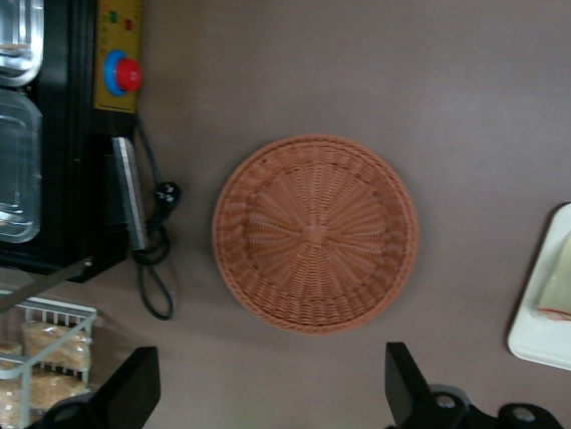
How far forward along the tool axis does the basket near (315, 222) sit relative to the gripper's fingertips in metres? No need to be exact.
0.44 metres.
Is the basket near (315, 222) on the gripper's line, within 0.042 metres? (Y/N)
Y.
